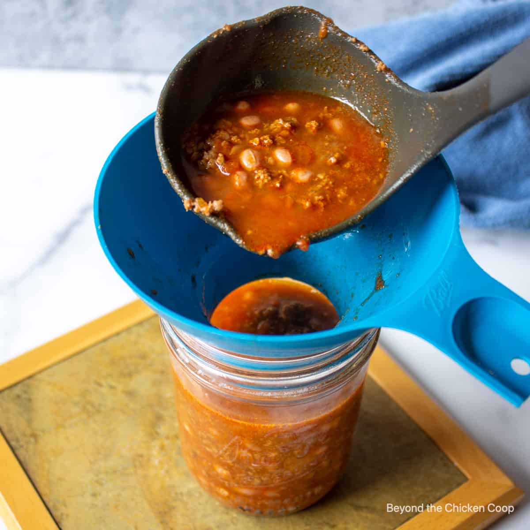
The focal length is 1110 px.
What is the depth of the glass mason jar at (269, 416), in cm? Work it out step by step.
Edge pixels: (163, 337), (379, 337)
True size ~ 8.3 cm
Size in the image = 379 - 163 = 216 px
Distance from the camera = focal length * true size / size in the image = 1110 * 8.3 / 216 = 42.7 cm
